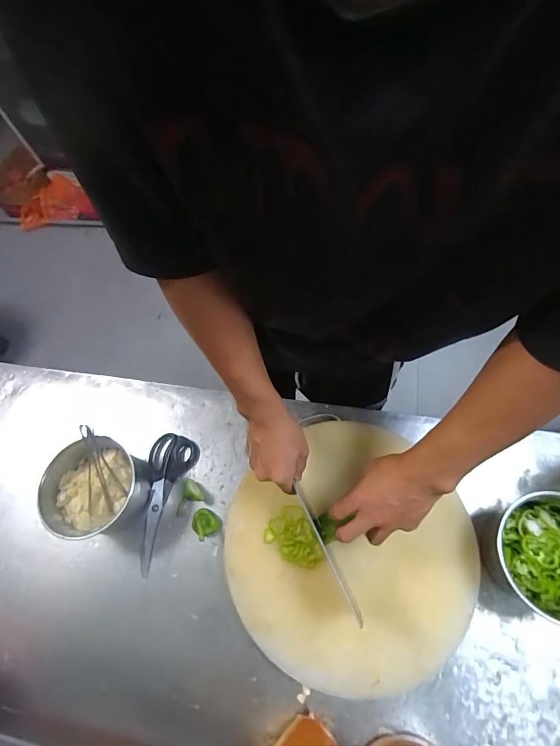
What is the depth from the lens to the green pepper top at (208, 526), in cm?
60.8
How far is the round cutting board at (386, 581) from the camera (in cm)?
56.1
